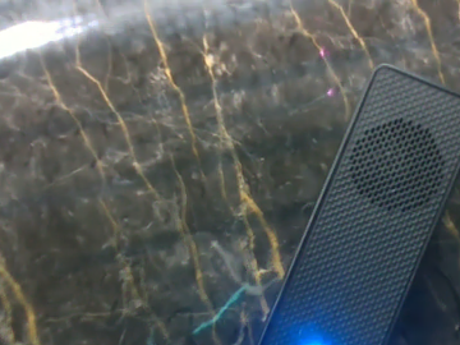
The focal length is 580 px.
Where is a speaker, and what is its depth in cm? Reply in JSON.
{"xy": [417, 122], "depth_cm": 27.0}
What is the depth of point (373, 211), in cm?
27.0
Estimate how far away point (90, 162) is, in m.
0.334
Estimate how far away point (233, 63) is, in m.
0.332
